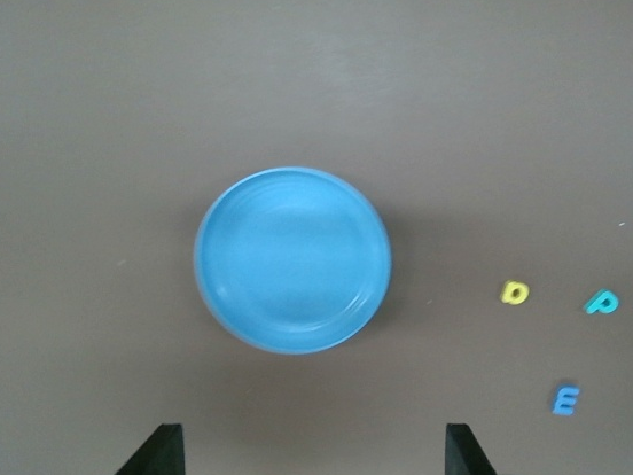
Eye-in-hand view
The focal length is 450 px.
1. What is the forward (approach-axis) distance from the jaw tips to the blue plate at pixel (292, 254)?
310 mm
2. If you want to line up with the blue plate, is it a left or a right move?
left
